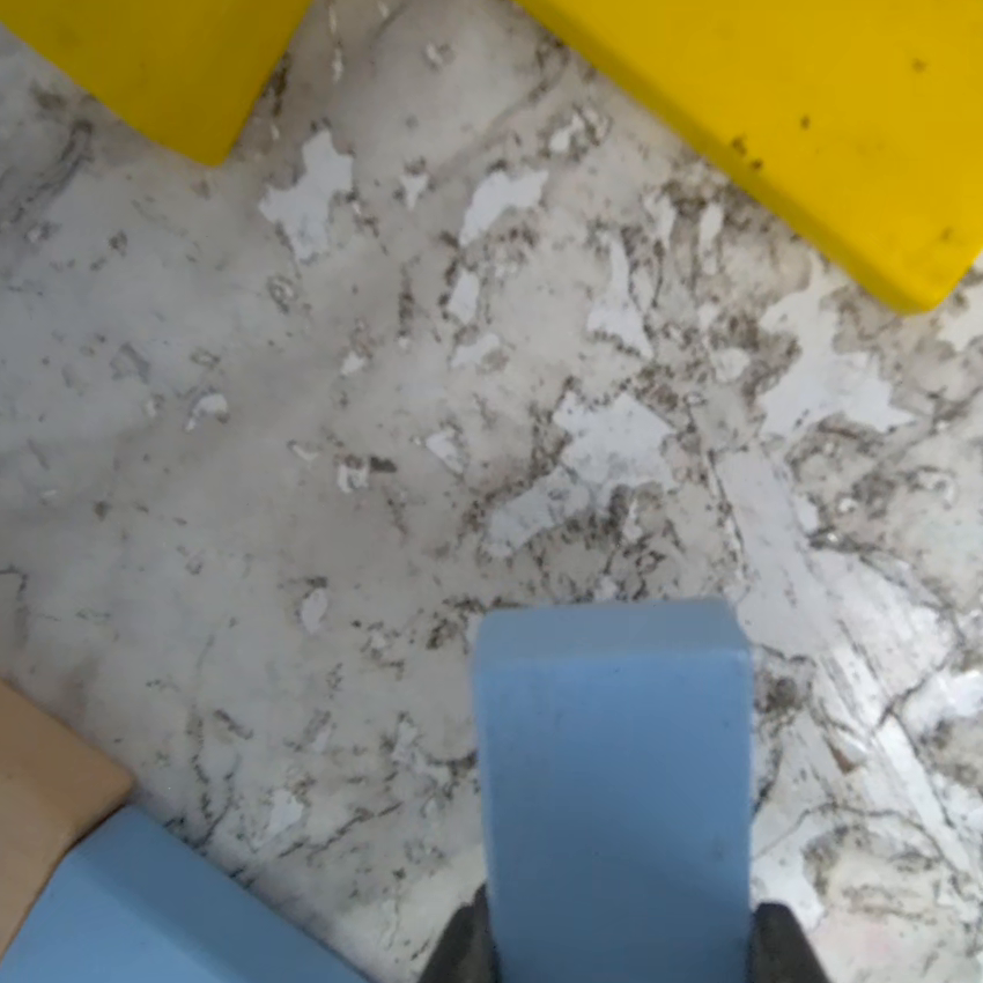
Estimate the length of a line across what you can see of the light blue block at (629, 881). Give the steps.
True size ≈ 2.7 cm
Opposite edges: (490, 891), (748, 873)
Size in pixels = √((748 - 490)² + (891 - 873)²) = 259 px
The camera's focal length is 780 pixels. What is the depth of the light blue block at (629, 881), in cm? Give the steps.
Distance = focal length × true size / size in pixels = 780 × 2.7 / 259 = 8.1 cm
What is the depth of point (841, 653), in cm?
12.0
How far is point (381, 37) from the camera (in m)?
0.11
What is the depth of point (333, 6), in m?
0.11
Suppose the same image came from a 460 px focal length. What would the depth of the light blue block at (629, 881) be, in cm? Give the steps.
Distance = focal length × true size / size in pixels = 460 × 2.7 / 259 = 4.8 cm
